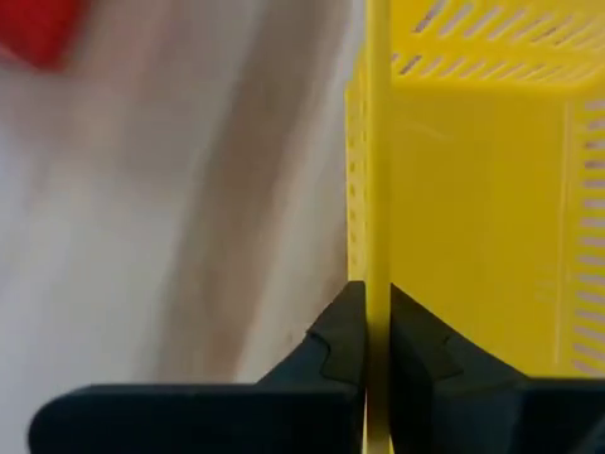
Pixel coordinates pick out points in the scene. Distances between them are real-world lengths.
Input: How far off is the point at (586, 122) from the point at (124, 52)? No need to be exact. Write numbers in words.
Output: twenty-two centimetres
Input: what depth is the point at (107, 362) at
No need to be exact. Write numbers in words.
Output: eighteen centimetres
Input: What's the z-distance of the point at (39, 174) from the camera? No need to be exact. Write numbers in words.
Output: nineteen centimetres
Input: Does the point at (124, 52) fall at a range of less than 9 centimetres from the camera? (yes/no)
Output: no
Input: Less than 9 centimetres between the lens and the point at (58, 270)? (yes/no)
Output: no
